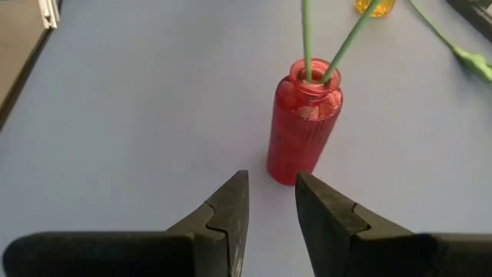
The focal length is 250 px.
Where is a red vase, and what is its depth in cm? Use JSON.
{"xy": [308, 101], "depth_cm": 17.2}
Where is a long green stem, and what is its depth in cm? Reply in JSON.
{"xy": [363, 20], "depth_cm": 13.4}
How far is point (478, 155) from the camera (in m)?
0.285
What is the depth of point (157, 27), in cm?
42.3
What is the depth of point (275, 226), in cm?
24.1
